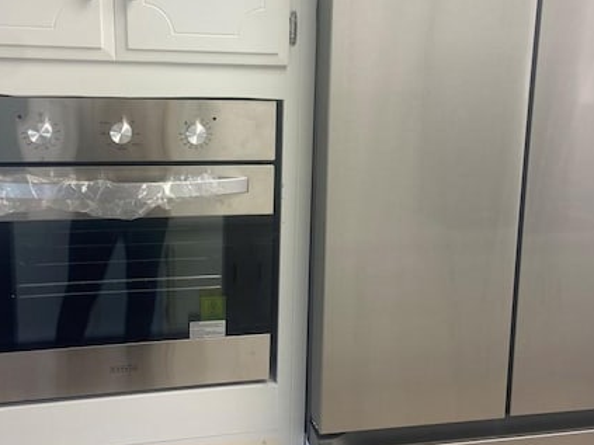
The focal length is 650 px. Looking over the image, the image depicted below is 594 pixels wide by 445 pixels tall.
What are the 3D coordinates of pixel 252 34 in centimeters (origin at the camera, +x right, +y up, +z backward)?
(-9, 38, -127)

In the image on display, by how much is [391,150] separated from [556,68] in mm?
382

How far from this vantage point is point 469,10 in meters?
1.24

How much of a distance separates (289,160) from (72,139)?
0.44 m

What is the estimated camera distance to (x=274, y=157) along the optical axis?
53.8 inches

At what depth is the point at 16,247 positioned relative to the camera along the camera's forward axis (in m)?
1.29

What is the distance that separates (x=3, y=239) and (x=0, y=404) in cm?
35

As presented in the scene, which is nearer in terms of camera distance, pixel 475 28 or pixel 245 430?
pixel 475 28

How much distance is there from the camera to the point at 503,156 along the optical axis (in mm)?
1312

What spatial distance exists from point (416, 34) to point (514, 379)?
771 millimetres

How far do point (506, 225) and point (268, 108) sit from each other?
0.55 m

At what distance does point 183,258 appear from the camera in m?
1.38

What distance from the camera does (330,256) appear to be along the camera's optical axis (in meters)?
1.29

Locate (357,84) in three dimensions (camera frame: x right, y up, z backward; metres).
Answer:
(0.12, 0.26, -1.23)

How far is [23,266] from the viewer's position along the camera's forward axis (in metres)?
1.30

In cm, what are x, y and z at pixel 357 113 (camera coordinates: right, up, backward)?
(12, 21, -124)

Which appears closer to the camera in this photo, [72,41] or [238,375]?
[72,41]

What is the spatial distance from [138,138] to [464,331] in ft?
2.58

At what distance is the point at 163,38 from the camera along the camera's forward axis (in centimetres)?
124

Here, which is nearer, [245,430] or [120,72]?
[120,72]

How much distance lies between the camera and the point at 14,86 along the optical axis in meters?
1.22
